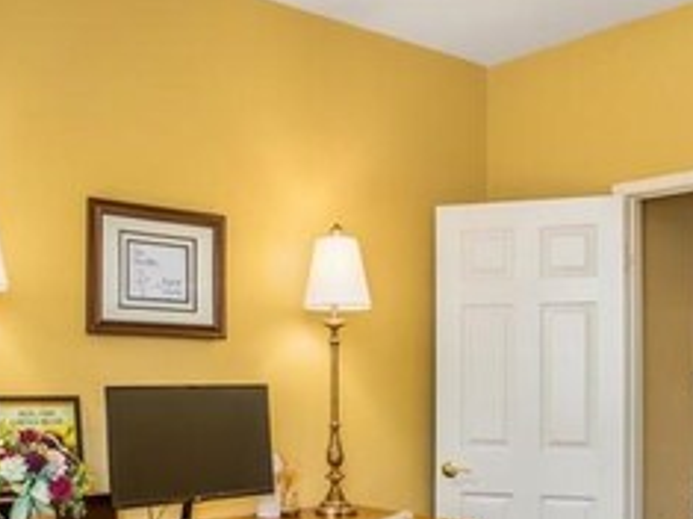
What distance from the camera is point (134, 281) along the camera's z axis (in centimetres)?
315

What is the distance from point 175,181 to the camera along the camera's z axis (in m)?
3.34

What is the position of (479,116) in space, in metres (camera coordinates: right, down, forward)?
(0.61, -0.65, 4.55)

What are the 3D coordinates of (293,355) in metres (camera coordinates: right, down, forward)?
(-0.22, 0.39, 3.61)

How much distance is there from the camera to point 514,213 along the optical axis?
405 centimetres

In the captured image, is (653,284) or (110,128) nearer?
(110,128)

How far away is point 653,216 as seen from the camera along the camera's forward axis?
4.33 metres

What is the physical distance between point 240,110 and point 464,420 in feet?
5.27

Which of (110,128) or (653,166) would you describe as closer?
(110,128)

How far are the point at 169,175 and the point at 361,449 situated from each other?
54.6 inches

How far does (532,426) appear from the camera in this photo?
3873mm

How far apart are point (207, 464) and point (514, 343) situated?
1.59 m

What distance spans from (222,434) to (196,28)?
59.6 inches

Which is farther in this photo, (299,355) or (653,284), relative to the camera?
(653,284)

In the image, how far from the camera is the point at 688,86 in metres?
3.89

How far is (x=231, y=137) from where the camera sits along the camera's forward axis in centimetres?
353

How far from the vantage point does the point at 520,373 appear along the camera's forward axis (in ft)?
12.9

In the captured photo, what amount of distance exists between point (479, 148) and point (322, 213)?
1065 millimetres

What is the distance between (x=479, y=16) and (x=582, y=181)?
829 mm

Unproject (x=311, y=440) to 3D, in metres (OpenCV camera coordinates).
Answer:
(-0.15, 0.73, 3.63)

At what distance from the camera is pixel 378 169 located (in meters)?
4.05
